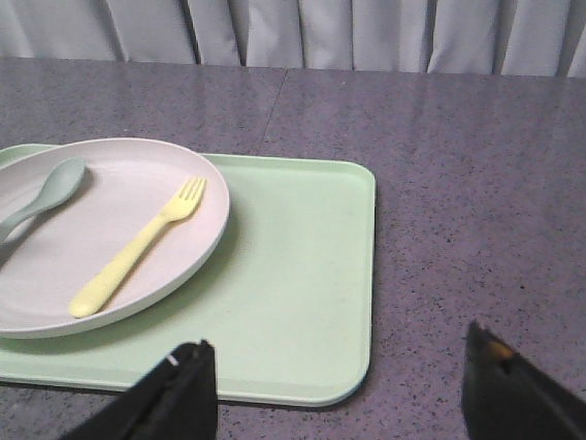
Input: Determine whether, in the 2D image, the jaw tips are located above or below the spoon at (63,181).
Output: The jaw tips appear below the spoon at (63,181) in the 2D image.
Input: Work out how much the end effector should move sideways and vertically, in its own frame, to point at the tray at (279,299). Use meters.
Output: The in-plane displacement from the gripper axis to the tray at (279,299) amounts to 0.040 m to the left and 0.102 m down.
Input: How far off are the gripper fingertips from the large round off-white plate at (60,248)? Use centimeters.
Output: It's 36.1 cm.
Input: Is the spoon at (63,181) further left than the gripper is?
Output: yes
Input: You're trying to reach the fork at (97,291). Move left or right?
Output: From what I can see, left.
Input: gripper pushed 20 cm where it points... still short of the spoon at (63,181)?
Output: yes
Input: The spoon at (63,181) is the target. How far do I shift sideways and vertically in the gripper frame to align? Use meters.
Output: The sideways and vertical offset from the gripper's axis to the spoon at (63,181) is 0.237 m to the left and 0.042 m down.
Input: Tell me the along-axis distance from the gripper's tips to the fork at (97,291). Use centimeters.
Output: 22.4 cm more.
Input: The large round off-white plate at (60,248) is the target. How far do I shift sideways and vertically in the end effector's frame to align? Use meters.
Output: Shift 0.216 m to the left and 0.081 m down.
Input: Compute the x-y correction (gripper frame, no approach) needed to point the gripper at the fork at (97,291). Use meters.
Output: The sideways and vertical offset from the gripper's axis to the fork at (97,291) is 0.166 m to the left and 0.092 m down.
